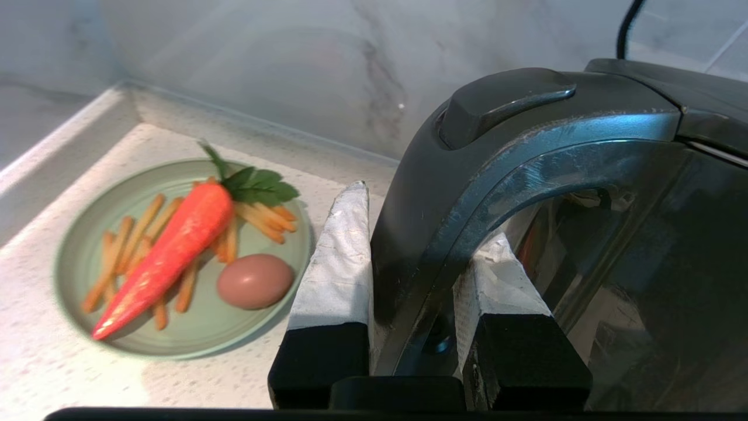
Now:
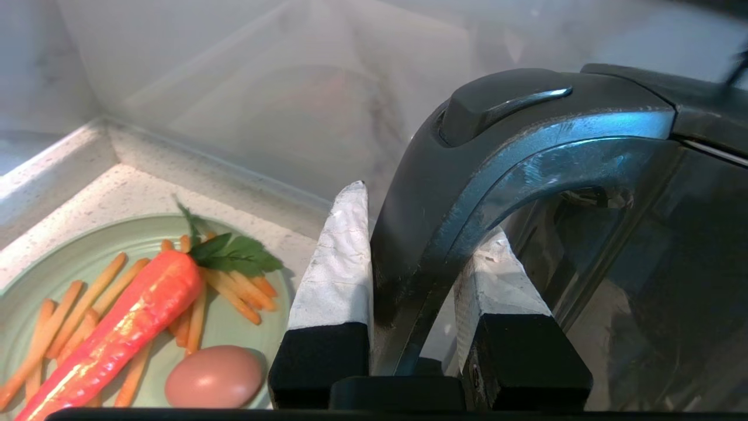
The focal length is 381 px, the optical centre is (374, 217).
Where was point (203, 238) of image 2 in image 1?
[227, 176]
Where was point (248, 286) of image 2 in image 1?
[270, 214]
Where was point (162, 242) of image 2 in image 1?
[192, 183]
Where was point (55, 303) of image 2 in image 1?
[113, 234]
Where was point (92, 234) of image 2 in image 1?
[133, 178]
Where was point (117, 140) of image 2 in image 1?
[139, 100]
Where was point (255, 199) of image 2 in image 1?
[267, 144]
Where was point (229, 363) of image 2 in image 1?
[265, 265]
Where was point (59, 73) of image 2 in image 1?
[88, 39]
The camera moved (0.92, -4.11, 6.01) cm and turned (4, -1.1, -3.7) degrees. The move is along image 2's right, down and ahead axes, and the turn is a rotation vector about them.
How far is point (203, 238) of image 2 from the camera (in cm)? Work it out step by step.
Match in image 1: (227, 176)
Lens distortion: small
With the camera's turn undone = (227, 176) rotated by (-4, 1.1, 3.7) degrees = (238, 194)
Disparity in y = 194 - 238 = -44 px
Pixels from centre = 194 - 217 = -23 px
Depth = (focal length * move down - pixels from centre * move ahead) / disparity = (381 * (-4.11) - (-23) * 6.01) / (-44) = (-1565.91 - (-138.23)) / (-44) = -1427.68 / (-44) = 32.4 cm
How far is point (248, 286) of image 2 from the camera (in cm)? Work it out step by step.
Match in image 1: (270, 214)
Lens distortion: small
With the camera's turn undone = (270, 214) rotated by (-4, 1.1, 3.7) degrees = (277, 234)
Disparity in y = 234 - 286 = -52 px
Pixels from centre = 234 - 217 = 17 px
Depth = (focal length * move down - pixels from centre * move ahead) / disparity = (381 * (-4.11) - 17 * 6.01) / (-52) = (-1565.91 - 102.17) / (-52) = -1668.08 / (-52) = 32.1 cm
